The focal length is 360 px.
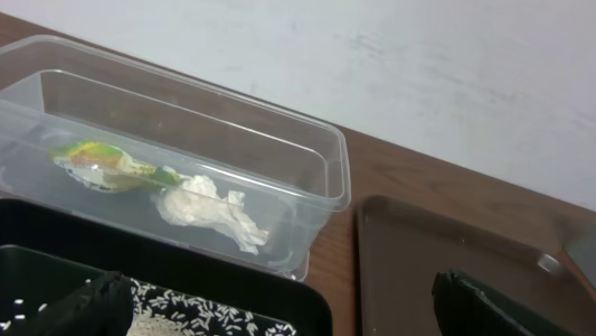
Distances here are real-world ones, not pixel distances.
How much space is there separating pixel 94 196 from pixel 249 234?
0.136 metres

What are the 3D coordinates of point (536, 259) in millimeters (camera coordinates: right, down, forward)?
(309, 118, 485)

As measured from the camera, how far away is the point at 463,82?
595 millimetres

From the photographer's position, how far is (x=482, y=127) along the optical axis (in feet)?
2.083

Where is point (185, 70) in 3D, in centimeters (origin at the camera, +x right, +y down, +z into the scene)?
(-19.1, -16.5, 59.9)

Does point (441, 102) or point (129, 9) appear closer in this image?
point (129, 9)

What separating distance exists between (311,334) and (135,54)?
0.520m

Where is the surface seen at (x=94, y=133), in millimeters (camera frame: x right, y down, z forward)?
(-148, -25, 256)

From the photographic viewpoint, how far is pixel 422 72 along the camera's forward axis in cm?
58.8

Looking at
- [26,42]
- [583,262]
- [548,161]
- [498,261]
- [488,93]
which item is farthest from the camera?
[548,161]

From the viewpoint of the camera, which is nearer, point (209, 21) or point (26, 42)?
point (26, 42)

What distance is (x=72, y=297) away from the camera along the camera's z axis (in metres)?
0.075

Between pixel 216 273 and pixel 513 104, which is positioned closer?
pixel 216 273

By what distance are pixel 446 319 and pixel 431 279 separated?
13.12 inches

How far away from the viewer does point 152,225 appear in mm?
311

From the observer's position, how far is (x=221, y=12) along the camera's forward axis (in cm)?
55.1

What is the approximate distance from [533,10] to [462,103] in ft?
0.529

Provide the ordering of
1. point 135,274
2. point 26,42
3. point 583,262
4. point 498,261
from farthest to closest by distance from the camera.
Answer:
1. point 583,262
2. point 498,261
3. point 26,42
4. point 135,274

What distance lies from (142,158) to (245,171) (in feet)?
0.515

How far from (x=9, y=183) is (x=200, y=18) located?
37.0 cm

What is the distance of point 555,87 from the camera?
59.5 centimetres

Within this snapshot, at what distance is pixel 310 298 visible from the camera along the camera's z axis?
283 mm

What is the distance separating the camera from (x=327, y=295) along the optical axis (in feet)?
1.101
